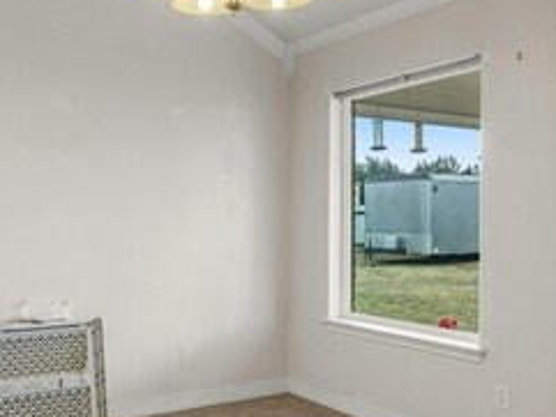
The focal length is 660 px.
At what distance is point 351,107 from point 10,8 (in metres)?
2.32

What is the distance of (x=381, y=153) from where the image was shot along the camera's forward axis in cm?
456

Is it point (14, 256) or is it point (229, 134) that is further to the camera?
point (229, 134)

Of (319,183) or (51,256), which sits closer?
(51,256)

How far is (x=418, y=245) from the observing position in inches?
171

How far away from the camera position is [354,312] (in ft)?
15.3

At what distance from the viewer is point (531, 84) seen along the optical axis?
3.50 metres

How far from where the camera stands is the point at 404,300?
4401mm

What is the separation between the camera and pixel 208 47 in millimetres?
4534

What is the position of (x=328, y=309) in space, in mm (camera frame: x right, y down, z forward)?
(316, 705, 4609)

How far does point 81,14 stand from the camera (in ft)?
13.0

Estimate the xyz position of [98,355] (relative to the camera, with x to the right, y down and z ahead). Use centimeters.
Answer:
(-110, 89, 382)

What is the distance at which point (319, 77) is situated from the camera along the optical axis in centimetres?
473

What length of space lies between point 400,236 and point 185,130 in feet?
5.16

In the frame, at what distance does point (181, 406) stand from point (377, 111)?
2361mm

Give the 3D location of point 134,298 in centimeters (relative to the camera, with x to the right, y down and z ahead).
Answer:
(-94, 58, 413)

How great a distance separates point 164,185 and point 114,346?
3.60 feet

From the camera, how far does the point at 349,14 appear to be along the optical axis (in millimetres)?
4365

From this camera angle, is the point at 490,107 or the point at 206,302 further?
the point at 206,302

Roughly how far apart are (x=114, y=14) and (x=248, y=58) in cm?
105

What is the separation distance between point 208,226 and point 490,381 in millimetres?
1969
